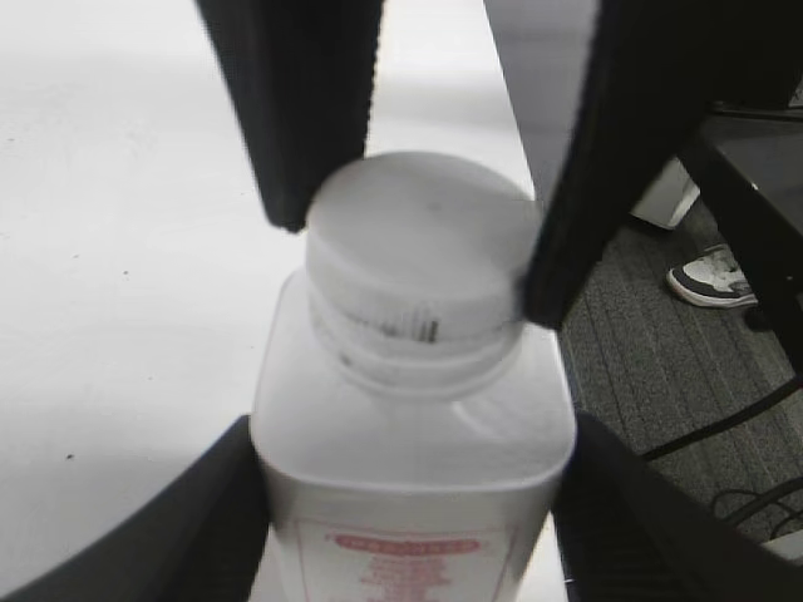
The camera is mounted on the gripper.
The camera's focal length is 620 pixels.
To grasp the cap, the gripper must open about 3 centimetres.
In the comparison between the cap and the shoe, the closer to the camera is the cap.
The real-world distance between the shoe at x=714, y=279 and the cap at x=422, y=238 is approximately 127 centimetres.
